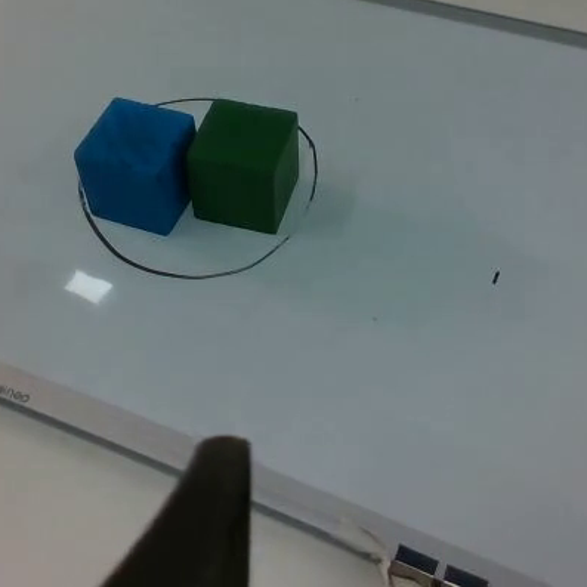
If this photo were flipped left-to-right, on which side would the blue cube at (132, 157) appear, right or left?
right
Placing cropped thumbnails of the green cube at (243, 151) and the blue cube at (132, 157) side by side in their original left-to-right order, which would be at the right end, the blue cube at (132, 157) or the green cube at (243, 151)?
the green cube
